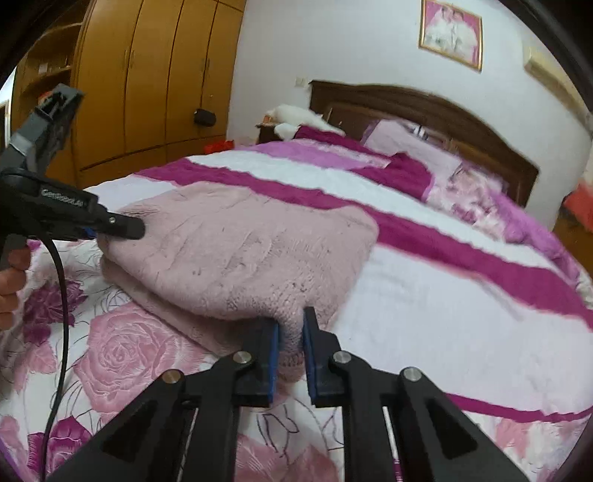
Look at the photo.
(1) From the camera's point of view, is the spot at pixel x=473, y=330 or the spot at pixel x=308, y=286 farther away? Use a full sentence.
Solution: As for the spot at pixel x=308, y=286 and the spot at pixel x=473, y=330, the farther away is the spot at pixel x=473, y=330.
(2) Point to a headboard, then give the depth in m. Write "missing" for anything that's not in the picture.
Solution: x=428, y=107, 1.332 metres
